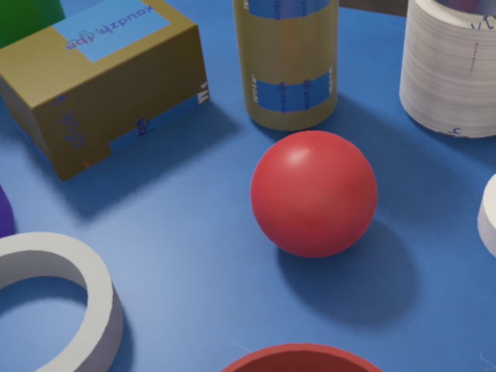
the box z distance from camera	0.399 m
estimated depth of the ball	0.321 m
the ball span across	0.064 m
